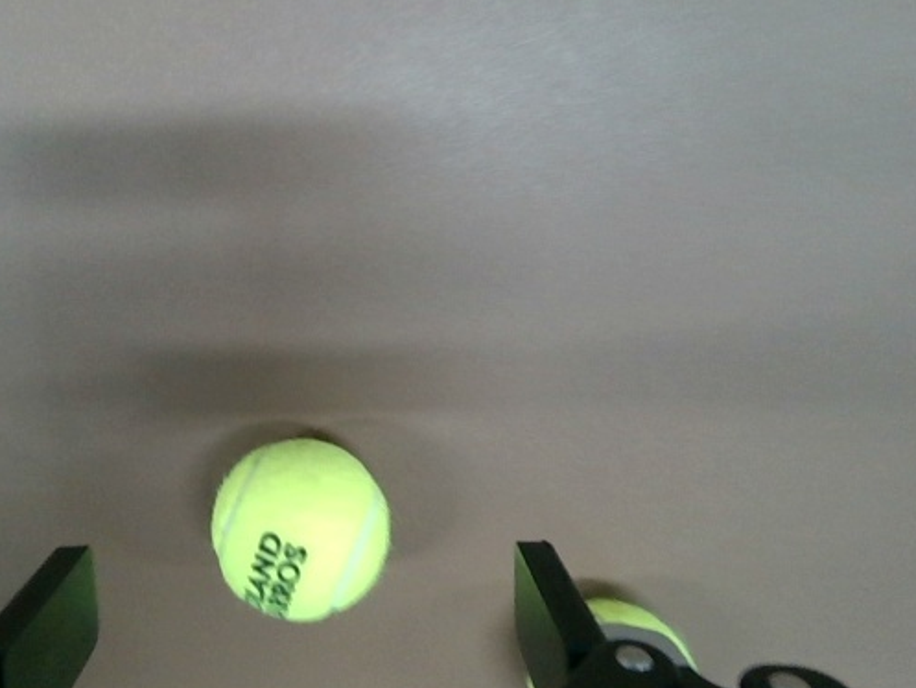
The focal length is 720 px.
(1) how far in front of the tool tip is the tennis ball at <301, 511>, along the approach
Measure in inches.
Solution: Looks like 3.5 in.
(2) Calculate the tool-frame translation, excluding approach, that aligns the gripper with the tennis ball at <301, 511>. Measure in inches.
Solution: Go 0.3 in left and 1.1 in down.
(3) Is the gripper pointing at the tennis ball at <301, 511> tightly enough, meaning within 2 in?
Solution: Yes.
